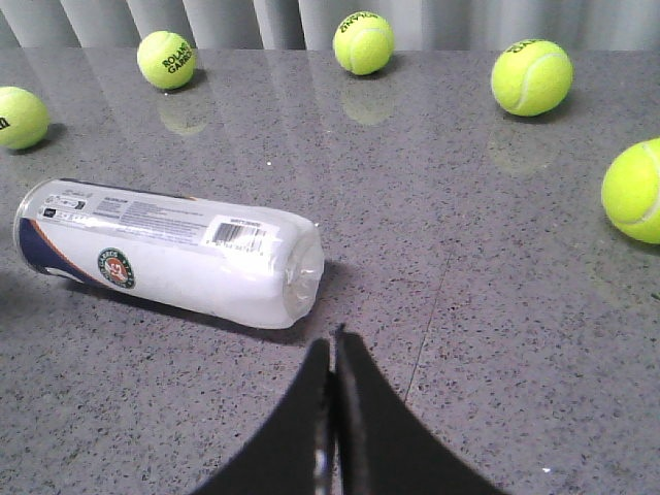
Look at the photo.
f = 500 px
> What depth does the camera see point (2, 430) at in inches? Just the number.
11.6
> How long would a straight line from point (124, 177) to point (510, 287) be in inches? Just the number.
14.8
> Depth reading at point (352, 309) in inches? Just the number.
12.6
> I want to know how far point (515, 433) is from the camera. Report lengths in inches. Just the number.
9.6
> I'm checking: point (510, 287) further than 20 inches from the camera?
No.
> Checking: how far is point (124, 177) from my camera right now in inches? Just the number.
19.6
